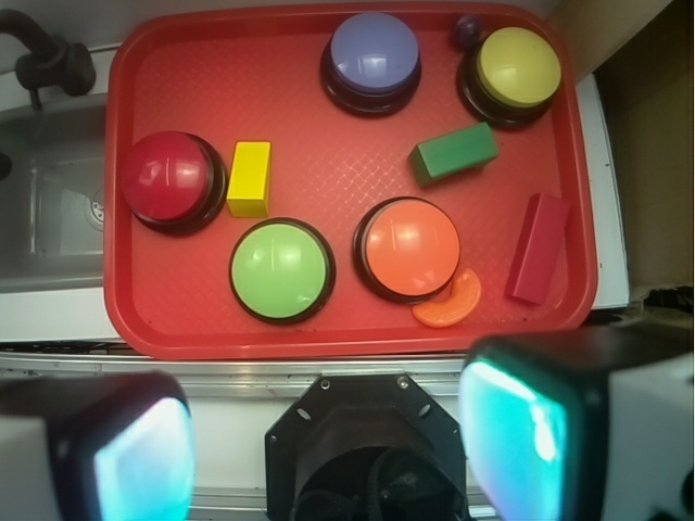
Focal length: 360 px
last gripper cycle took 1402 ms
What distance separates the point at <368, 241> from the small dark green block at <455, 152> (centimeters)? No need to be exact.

10

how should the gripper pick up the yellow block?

grip it by its long sides

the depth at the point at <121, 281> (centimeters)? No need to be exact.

29

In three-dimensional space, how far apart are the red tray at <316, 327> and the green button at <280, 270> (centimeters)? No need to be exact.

6

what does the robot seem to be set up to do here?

press buttons or sort coloured objects

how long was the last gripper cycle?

1402 ms

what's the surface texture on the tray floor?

fine raised crosshatch pattern

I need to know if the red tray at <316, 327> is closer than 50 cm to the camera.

Yes.

